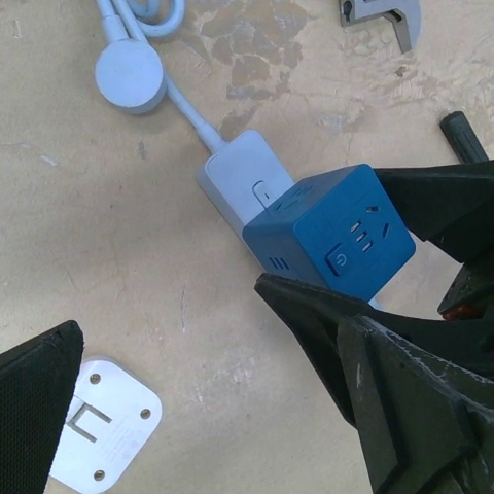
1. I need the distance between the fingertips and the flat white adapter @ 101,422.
Roughly 13.6cm.
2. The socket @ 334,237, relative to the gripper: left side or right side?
Right.
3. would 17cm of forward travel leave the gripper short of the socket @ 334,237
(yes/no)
No.
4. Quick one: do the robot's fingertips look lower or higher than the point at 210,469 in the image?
Higher.
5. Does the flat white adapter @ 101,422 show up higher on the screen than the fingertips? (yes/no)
No.
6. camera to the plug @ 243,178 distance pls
Roughly 26.4cm.
